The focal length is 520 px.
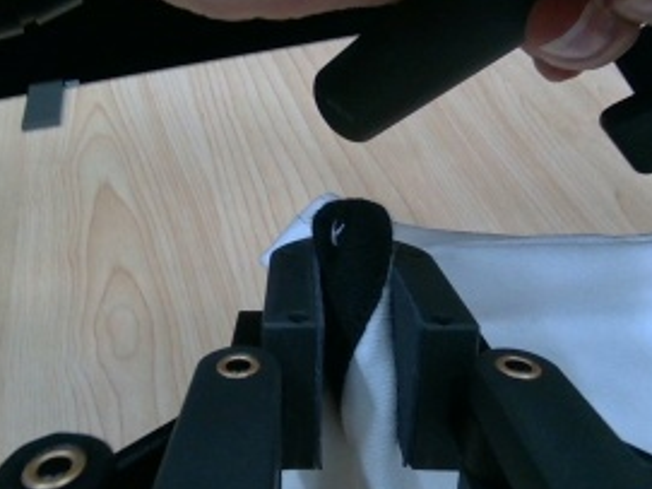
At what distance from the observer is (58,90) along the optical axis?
12.13 inches

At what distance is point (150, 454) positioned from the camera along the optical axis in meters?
0.063

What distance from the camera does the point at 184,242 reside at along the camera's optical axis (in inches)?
9.03

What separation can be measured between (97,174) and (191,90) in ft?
0.273

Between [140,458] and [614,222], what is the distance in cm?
23.5

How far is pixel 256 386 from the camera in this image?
65mm

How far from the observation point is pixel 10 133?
0.282 metres

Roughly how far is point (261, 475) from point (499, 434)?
2.9cm

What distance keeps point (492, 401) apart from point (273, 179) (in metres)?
0.204

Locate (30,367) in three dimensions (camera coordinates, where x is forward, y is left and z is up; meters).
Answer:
(0.188, 0.110, -0.046)

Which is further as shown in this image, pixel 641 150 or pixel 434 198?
pixel 434 198

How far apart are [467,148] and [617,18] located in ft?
0.603

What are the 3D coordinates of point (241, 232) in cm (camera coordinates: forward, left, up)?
(23.4, 3.8, 0.5)

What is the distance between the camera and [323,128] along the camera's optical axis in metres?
0.284

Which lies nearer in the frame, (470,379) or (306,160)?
(470,379)

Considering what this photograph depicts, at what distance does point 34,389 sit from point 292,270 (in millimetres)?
144

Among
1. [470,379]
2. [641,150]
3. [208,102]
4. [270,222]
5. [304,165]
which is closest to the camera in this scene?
[470,379]

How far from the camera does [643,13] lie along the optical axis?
88 millimetres

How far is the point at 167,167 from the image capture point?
0.863 feet

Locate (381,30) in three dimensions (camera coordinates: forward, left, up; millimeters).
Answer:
(120, -12, 49)

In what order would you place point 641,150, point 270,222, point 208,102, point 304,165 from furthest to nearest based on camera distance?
point 208,102 → point 304,165 → point 270,222 → point 641,150

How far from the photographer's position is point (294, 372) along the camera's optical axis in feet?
0.242

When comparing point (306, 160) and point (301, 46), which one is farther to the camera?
point (301, 46)
